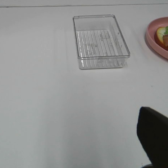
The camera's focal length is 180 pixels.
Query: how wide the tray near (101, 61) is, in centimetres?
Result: Around 14.0cm
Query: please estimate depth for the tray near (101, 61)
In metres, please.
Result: Around 0.465m
